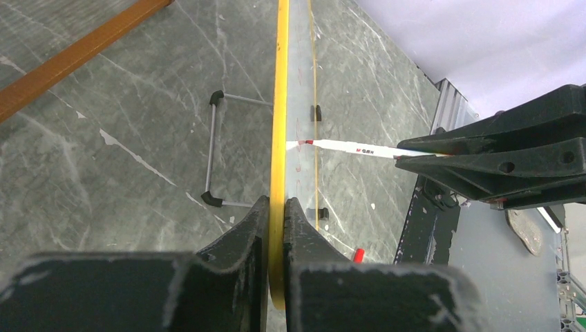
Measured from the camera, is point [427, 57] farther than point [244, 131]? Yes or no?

yes

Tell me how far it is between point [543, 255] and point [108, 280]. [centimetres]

approx 99 cm

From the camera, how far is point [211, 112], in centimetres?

Close to 40 cm.

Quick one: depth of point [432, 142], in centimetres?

Around 25 cm.

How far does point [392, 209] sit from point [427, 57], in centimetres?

It's about 46 cm.

